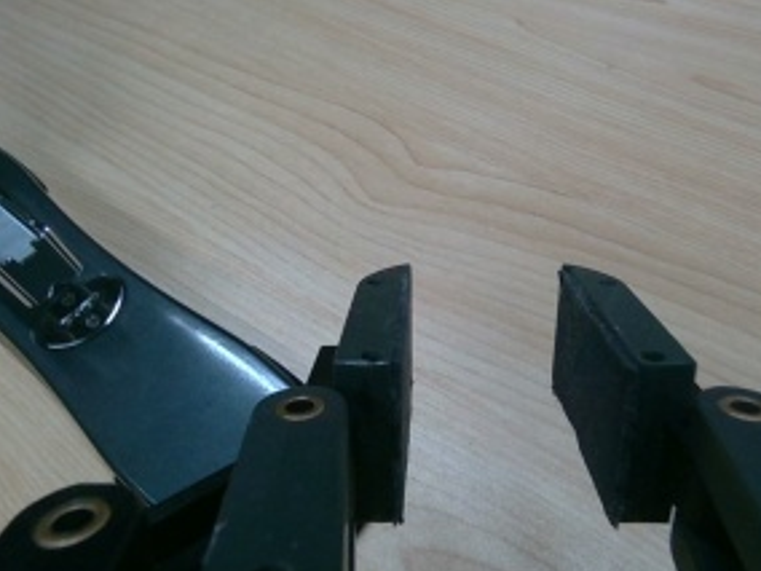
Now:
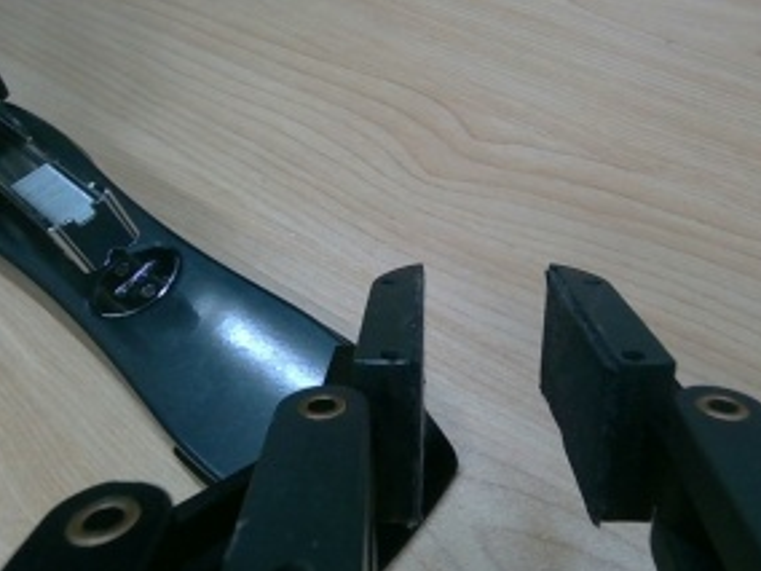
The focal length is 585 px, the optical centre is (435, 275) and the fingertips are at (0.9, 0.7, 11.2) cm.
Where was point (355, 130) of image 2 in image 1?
[303, 155]
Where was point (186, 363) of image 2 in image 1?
[128, 392]
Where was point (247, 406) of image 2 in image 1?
[190, 432]
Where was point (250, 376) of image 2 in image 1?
[193, 403]
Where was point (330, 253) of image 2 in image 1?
[275, 280]
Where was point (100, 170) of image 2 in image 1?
[50, 197]
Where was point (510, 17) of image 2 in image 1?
[459, 40]
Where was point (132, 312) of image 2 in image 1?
[77, 342]
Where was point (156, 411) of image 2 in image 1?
[97, 441]
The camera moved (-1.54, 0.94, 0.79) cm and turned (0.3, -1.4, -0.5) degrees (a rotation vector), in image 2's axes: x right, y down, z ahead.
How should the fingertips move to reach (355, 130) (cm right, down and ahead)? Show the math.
Match in image 1: (303, 155)
Lens distortion: small
Without the rotation = (303, 155) rotated by (-0.3, 1.4, 0.5) degrees = (319, 158)
Shift in x = 319 - 355 = -36 px
Pixels from centre = 319 - 435 = -116 px
Depth = (focal length × move right - pixels from centre × move ahead) / shift = (585 × (-1.54) - (-116) × 0.79) / (-36) = (-900.9 - (-91.64)) / (-36) = -809.26 / (-36) = 22.5 cm
Right of the camera = (x - centre x) × depth / focal length = (355 - 435) × 22.5 / 585 = -3.1 cm
Down from the camera = (y - centre y) × depth / focal length = (130 - 275) × 22.5 / 585 = -5.6 cm
From the fingertips = (right, down, depth) - fingertips = (-3.1, -5.6, 22.5) - (0.9, 0.7, 11.2) = (-4.0, -6.3, 11.3) cm
Between the fingers? no
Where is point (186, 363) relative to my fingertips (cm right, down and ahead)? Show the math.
Match in image 1: (128, 392)
Lens distortion: small
Without the rotation = (128, 392) rotated by (-0.3, 1.4, 0.5) degrees = (145, 391)
Shift in x = 145 - 186 = -41 px
Pixels from centre = 145 - 435 = -290 px
Depth = (focal length × move right - pixels from centre × move ahead) / shift = (585 × (-1.54) - (-290) × 0.79) / (-41) = (-900.9 - (-229.1)) / (-41) = -671.8 / (-41) = 16.4 cm
Right of the camera = (x - centre x) × depth / focal length = (186 - 435) × 16.4 / 585 = -7.0 cm
Down from the camera = (y - centre y) × depth / focal length = (363 - 275) × 16.4 / 585 = 2.5 cm
From the fingertips = (right, down, depth) - fingertips = (-7.0, 2.5, 16.4) - (0.9, 0.7, 11.2) = (-7.9, 1.8, 5.2) cm
Between the fingers? no
